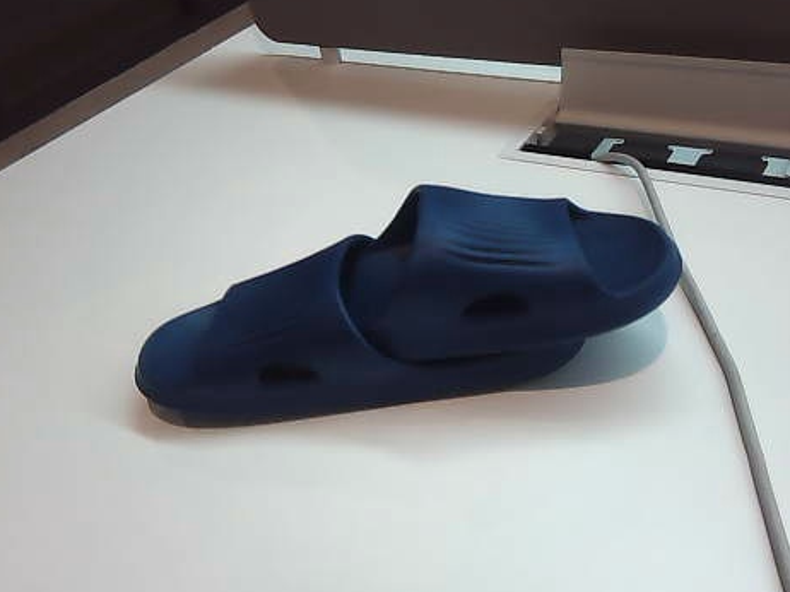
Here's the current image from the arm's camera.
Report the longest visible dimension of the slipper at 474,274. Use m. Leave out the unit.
0.183
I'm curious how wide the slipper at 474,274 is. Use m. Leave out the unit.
0.090
